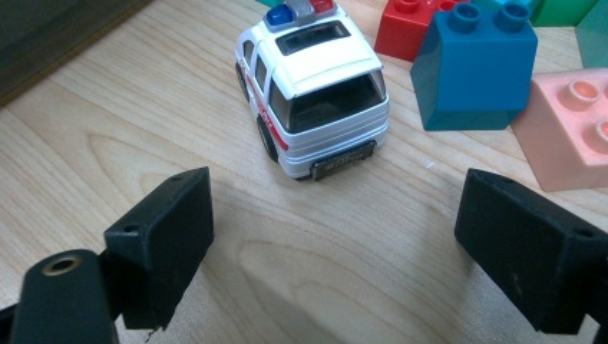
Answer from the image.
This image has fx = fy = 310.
From the blue block near x=475, y=68 to the toy police car near x=311, y=86 it is 6.2 centimeters.
The toy police car near x=311, y=86 has a depth from the camera of 8.1 centimeters.
The surface at x=159, y=62 lies at a distance from the pink block near x=574, y=129 of about 15.8 centimeters.
The distance of the surface at x=251, y=69 from the surface at x=141, y=27 is about 9.1 centimeters.
The estimated depth of the surface at x=168, y=58 from the camera is 13.9 centimeters.
The distance from the camera to the pink block near x=574, y=129 is 9.6 centimeters.
The surface at x=182, y=17 appears at a camera distance of 15.2 centimeters.
